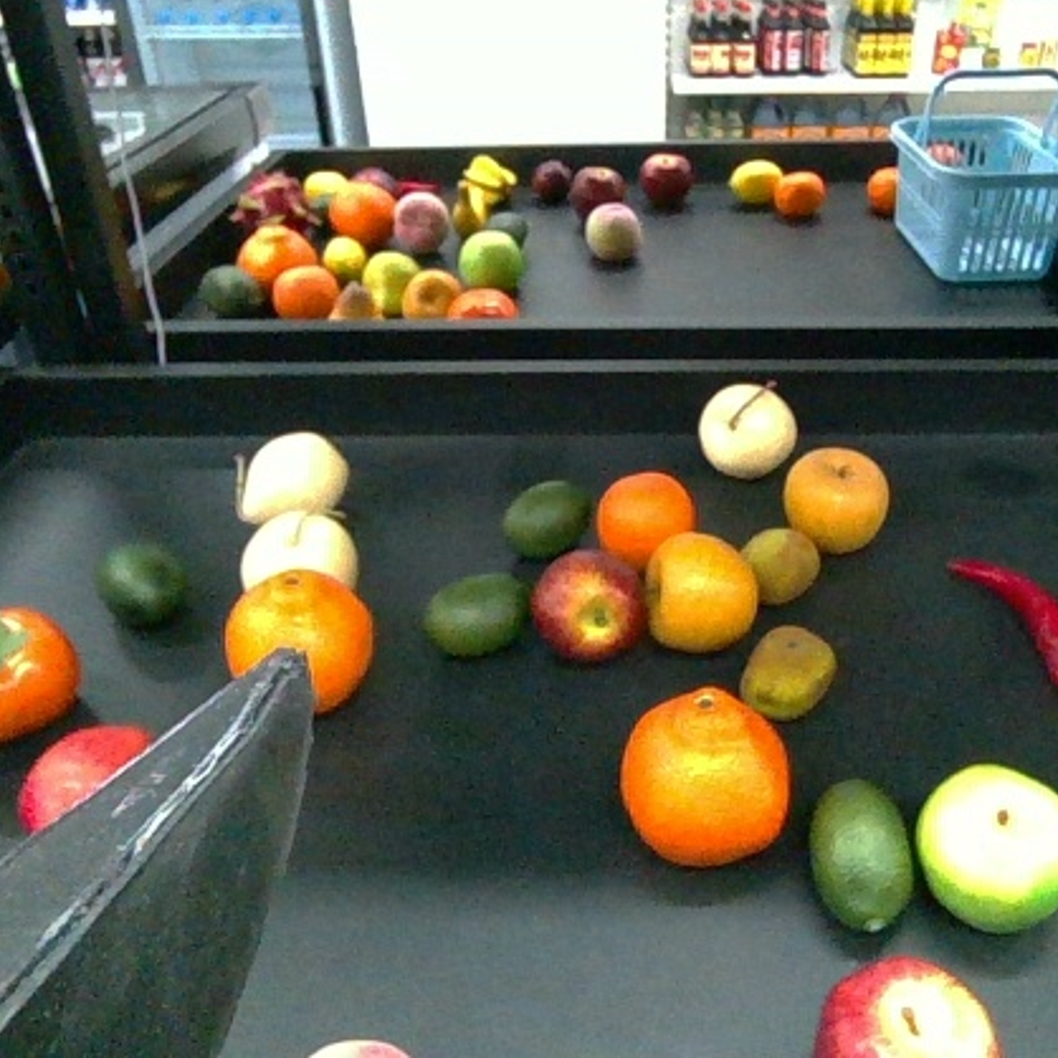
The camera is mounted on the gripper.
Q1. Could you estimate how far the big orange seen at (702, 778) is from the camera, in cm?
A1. 54 centimeters

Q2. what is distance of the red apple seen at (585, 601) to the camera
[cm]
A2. 69 centimeters

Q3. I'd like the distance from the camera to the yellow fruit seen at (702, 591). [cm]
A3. 70 centimeters

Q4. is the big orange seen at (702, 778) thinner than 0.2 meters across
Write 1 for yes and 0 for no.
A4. 1

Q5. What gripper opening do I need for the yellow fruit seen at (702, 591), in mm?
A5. 83 millimeters

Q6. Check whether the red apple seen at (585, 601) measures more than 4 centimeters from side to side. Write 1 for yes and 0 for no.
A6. 1

